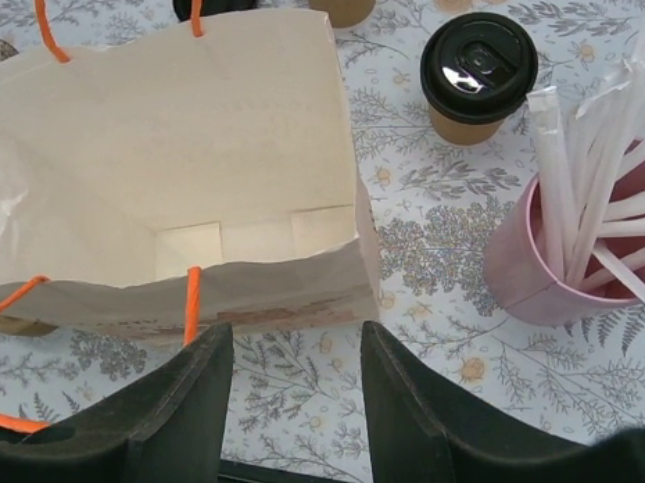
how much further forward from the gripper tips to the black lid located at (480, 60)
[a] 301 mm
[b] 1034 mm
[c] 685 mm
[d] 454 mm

a

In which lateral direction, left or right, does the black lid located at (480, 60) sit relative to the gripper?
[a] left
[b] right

b

